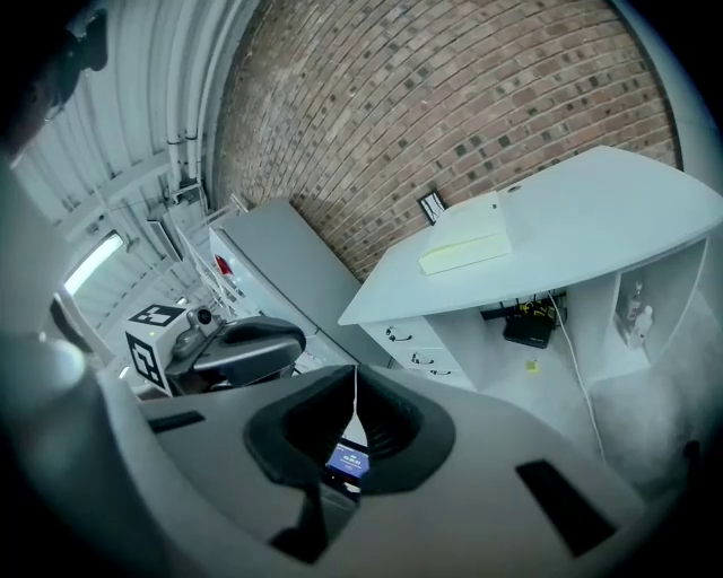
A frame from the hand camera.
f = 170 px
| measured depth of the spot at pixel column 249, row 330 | 173 mm |
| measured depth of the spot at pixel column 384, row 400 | 72 mm |
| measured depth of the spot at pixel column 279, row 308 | 973 mm |
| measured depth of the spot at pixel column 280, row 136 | 822 mm |
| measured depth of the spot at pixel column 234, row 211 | 1377 mm |
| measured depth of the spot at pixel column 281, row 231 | 1018 mm |
